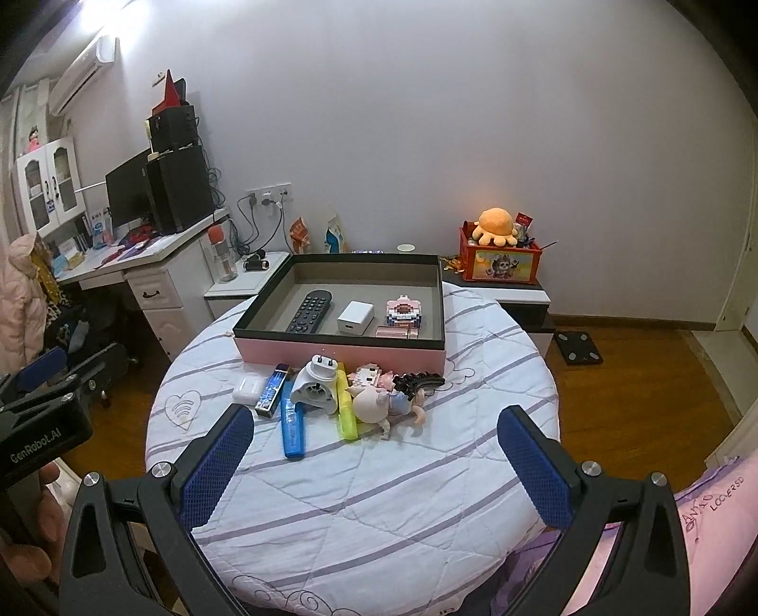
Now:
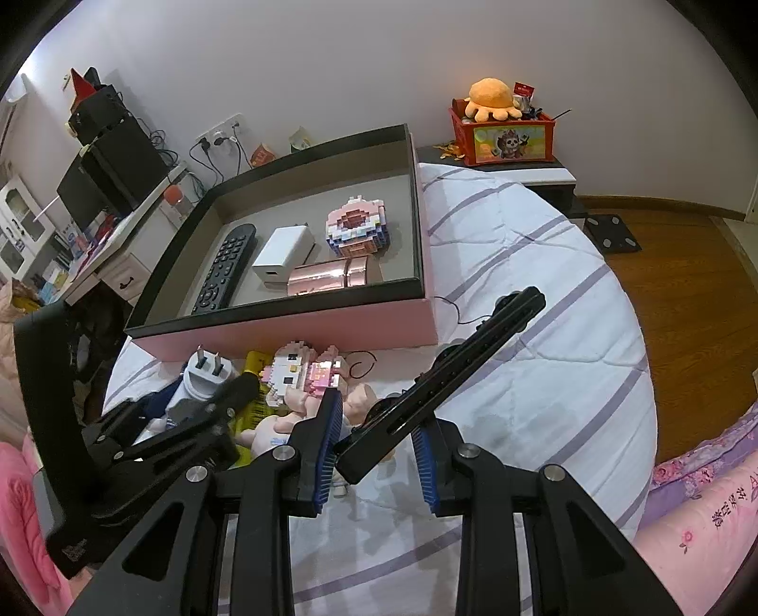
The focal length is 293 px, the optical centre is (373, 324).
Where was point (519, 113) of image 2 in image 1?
[515, 240]
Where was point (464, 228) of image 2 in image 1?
[461, 325]
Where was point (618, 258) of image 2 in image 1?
[580, 369]
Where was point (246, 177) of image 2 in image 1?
[319, 257]
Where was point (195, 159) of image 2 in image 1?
[240, 209]
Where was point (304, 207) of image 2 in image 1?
[365, 291]
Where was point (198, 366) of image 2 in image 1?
[319, 362]
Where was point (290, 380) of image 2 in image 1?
[370, 380]
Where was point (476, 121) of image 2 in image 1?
[480, 244]
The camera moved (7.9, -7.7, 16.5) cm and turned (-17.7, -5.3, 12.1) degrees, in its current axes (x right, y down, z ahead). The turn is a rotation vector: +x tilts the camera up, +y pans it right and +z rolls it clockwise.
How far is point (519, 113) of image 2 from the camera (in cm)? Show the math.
Match in image 1: (515, 240)
Lens distortion: too large to triangulate
Depth ≈ 64.8 cm
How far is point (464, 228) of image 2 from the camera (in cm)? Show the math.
Match in image 1: (461, 325)
Lens distortion: too large to triangulate
Depth ≈ 22.1 cm
